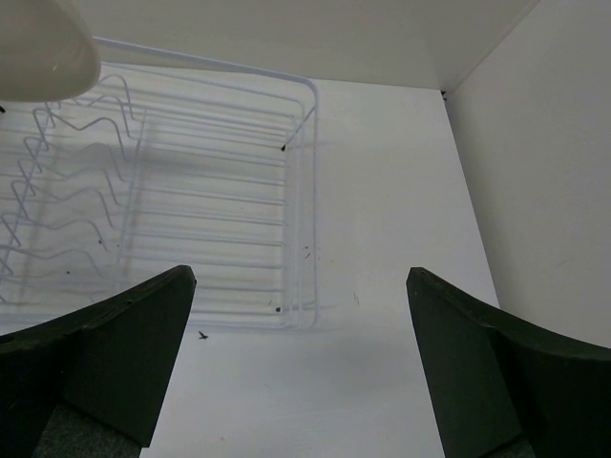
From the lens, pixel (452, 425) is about 0.099m away.
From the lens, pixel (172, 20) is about 0.475m away.
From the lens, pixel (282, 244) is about 0.500m away.
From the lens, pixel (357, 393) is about 0.470m away.
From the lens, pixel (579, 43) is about 0.477m away.
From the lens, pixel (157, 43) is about 0.508m away.
